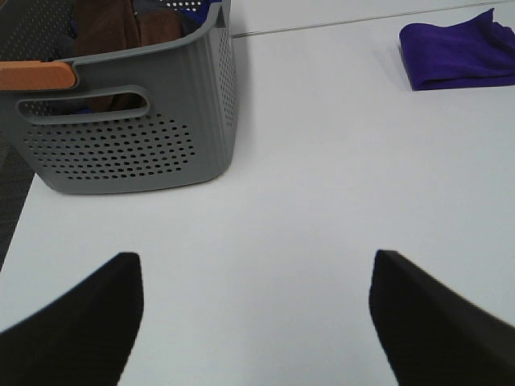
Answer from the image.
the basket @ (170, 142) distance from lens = 16.4 inches
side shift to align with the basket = left 3.3 inches
